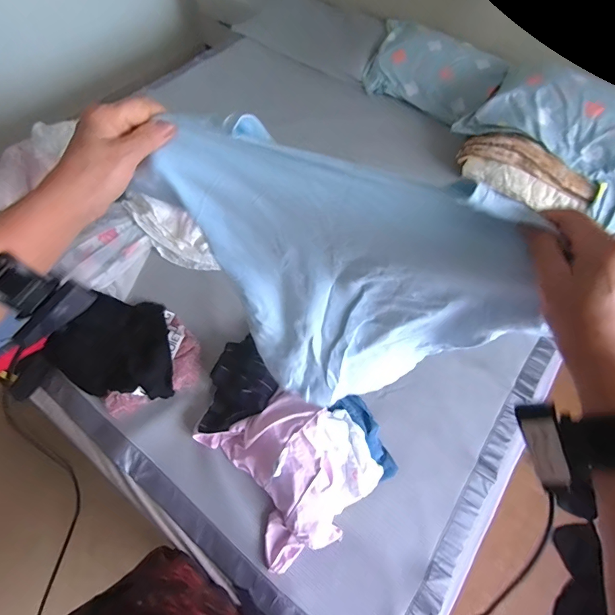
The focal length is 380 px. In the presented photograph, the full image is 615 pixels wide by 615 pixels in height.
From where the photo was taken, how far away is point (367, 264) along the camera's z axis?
0.43 m

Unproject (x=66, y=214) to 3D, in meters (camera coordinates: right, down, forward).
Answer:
(-0.202, -0.078, 0.319)

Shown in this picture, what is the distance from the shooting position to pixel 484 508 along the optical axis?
87.4 centimetres

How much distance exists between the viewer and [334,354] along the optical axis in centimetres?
59.0

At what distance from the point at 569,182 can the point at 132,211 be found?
1.39m

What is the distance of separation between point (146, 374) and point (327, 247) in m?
0.71

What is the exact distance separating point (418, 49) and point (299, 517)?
5.762 feet

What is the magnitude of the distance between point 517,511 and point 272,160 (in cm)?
146.1

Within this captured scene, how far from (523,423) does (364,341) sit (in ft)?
0.88

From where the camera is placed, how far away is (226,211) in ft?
1.36

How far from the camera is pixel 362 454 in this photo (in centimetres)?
84.2

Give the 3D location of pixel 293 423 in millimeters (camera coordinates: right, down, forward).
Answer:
(-29, 252, 820)

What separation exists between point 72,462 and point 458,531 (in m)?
1.11

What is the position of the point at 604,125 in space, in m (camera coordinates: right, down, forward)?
(0.921, -0.565, 1.174)

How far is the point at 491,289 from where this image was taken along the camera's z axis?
38.5 cm

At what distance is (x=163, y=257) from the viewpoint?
1.15m

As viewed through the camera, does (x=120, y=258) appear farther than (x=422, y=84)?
No

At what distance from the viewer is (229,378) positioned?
0.89m

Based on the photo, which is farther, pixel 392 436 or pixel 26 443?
pixel 26 443

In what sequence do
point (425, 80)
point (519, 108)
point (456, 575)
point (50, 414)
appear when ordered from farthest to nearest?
point (425, 80) → point (519, 108) → point (50, 414) → point (456, 575)

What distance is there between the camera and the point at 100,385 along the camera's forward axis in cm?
92.5

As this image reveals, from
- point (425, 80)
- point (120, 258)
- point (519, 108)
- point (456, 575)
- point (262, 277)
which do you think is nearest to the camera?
point (262, 277)

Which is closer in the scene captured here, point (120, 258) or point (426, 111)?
point (120, 258)
